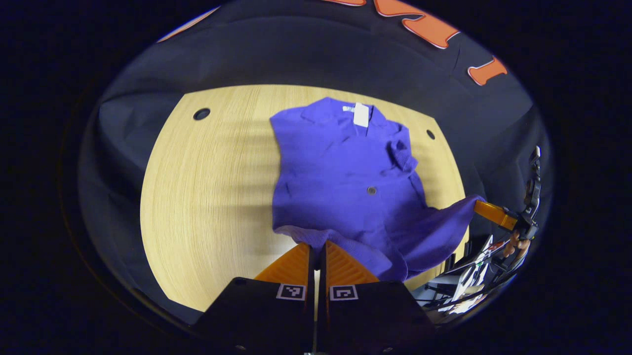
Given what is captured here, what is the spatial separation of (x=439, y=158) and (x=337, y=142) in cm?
45.9

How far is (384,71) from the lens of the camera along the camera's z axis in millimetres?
339

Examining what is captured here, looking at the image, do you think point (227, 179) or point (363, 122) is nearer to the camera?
point (227, 179)

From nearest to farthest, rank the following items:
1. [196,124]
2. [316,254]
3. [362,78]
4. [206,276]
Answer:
1. [316,254]
2. [206,276]
3. [196,124]
4. [362,78]

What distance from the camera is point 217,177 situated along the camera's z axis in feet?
1.013

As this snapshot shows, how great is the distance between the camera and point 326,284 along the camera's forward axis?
75mm

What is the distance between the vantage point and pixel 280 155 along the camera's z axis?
0.356 meters

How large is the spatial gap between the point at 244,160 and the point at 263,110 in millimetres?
191

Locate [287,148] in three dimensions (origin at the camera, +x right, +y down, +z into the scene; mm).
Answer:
(-67, -89, 357)

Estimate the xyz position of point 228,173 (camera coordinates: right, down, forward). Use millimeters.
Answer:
(-197, -23, 317)

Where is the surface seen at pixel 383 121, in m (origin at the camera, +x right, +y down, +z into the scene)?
(0.233, -0.235, 0.468)

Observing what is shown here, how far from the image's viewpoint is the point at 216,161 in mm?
320

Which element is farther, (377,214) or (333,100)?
(333,100)

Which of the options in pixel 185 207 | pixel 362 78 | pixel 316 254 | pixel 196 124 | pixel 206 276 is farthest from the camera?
pixel 362 78

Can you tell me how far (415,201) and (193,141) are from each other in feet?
2.123

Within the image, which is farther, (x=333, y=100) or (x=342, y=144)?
(x=333, y=100)

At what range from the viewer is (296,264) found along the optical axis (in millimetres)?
99

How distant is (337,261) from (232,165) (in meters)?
0.322

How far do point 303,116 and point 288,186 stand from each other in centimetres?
23.3

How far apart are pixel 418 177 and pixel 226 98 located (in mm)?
666

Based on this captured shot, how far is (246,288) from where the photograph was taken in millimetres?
60

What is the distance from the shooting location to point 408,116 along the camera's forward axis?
538mm

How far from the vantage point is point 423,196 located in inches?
15.30
